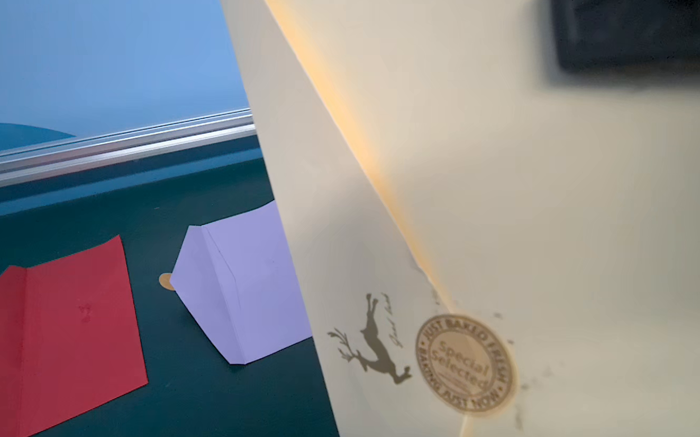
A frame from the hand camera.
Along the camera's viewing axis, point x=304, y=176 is 110mm out.
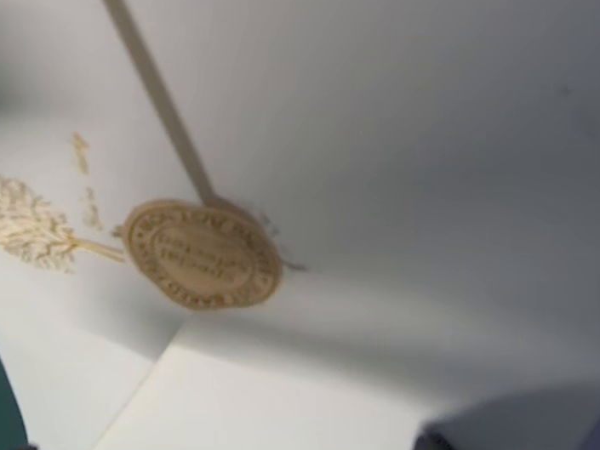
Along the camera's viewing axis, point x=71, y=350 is 141mm out.
